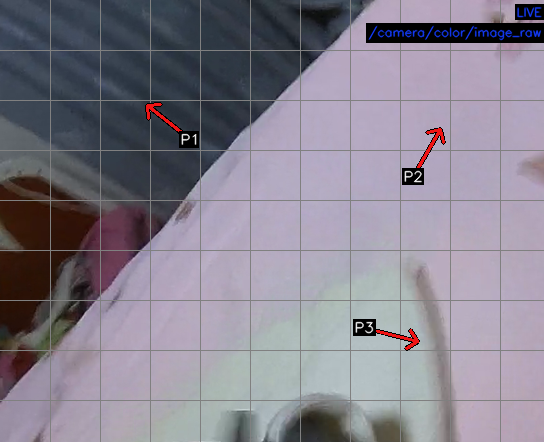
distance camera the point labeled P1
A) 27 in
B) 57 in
B
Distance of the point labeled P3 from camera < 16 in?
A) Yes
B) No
A
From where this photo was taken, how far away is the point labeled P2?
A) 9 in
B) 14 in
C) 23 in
A
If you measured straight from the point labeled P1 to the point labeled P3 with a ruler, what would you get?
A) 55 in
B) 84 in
A
